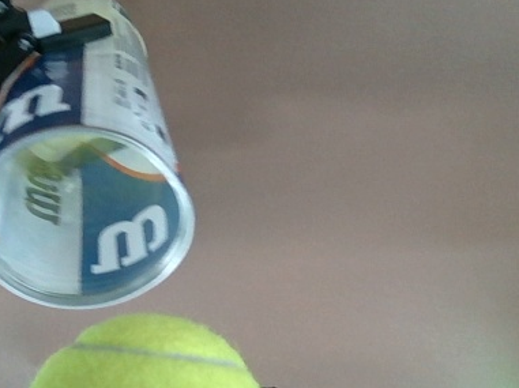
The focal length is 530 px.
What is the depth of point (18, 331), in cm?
59.5
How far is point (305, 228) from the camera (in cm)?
44.1
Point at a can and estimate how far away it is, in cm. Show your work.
Pixel: (79, 207)
Edge pixels: (32, 61), (105, 305)
Size in the image = √((105 − 32)² + (305 − 61)²) = 255 px
Actual size ≈ 10.1 cm
Distance from the camera = focal length × actual size / size in the image = 530 × 10.1 / 255 = 21.0 cm
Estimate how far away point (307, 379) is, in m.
0.549
